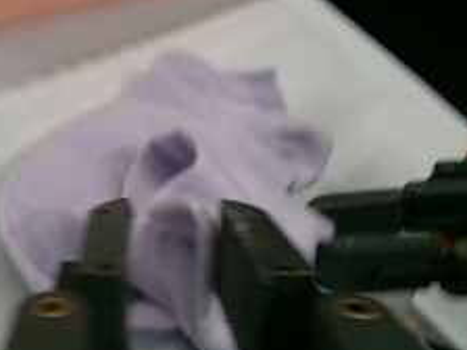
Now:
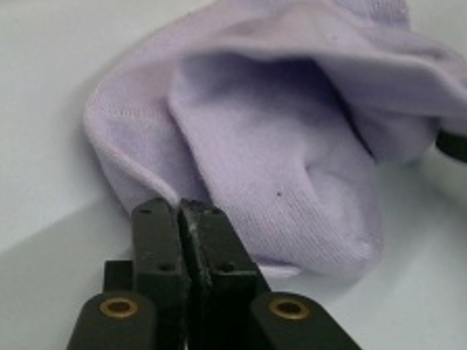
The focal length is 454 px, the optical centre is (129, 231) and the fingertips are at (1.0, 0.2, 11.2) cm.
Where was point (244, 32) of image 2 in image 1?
[150, 121]
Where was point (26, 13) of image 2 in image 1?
out of view
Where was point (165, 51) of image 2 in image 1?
[74, 143]
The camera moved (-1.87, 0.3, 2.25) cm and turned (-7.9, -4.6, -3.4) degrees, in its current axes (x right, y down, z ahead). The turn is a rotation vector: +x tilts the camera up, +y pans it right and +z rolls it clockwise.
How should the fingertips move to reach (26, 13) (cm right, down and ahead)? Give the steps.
Match in image 1: out of view, so can't triangulate
Depth by eye ≈ 13.3 cm
Right of the camera = (x − centre x) × depth ÷ focal length = (26 − 129) × 13.3 ÷ 454 = -3.0 cm
Down from the camera = (y − centre y) × depth ÷ focal length = (13 − 231) × 13.3 ÷ 454 = -6.4 cm
Offset = (right, down, depth) − fingertips = (-3.0, -6.4, 13.3) − (1.0, 0.2, 11.2) = (-4.0, -6.6, 2.1) cm
Is that point where the fingertips would close? no
